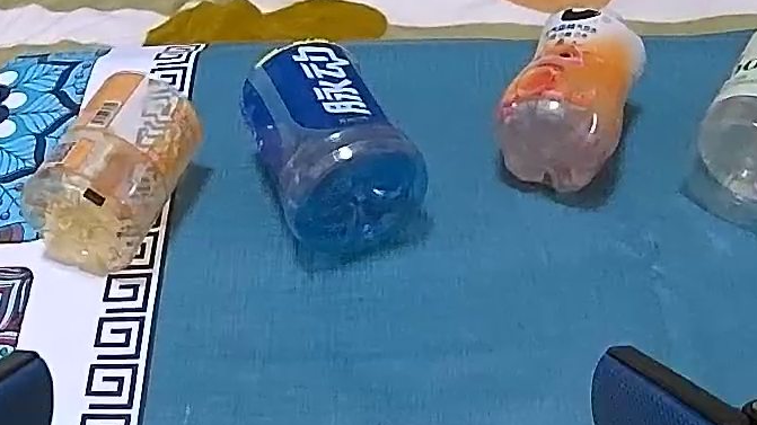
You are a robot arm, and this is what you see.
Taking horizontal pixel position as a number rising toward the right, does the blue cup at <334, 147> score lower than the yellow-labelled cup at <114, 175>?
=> no
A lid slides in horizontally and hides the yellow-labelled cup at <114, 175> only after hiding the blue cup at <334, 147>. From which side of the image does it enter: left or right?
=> right
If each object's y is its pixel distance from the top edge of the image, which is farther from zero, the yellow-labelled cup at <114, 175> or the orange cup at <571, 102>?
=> the yellow-labelled cup
